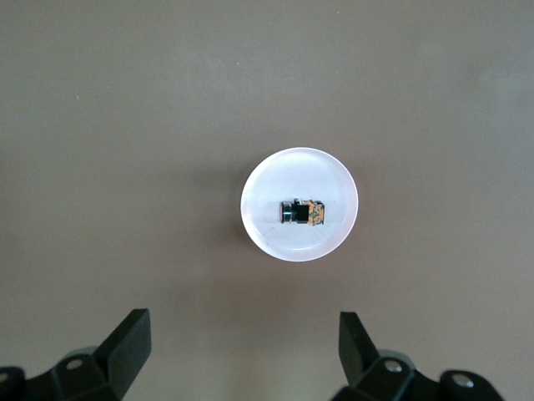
### Which vertical way does the arm shift, in its camera's picture, to aim straight at the white plate at x=304, y=173?
up

### Which direction and how far sideways to align the fingertips with the white plate at x=304, y=173 (cm)?
right: 7.0cm

### What is the projected distance from the fingertips to the white plate at x=304, y=173 along the approach direction (cm)?
about 35.5cm

